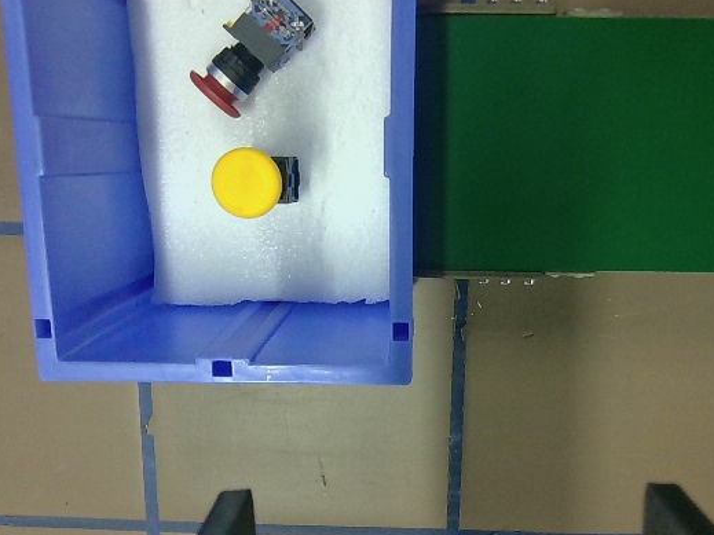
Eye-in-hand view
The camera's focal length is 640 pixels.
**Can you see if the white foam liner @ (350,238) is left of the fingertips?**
Yep.

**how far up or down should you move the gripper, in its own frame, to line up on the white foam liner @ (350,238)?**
Up by 0.050 m.

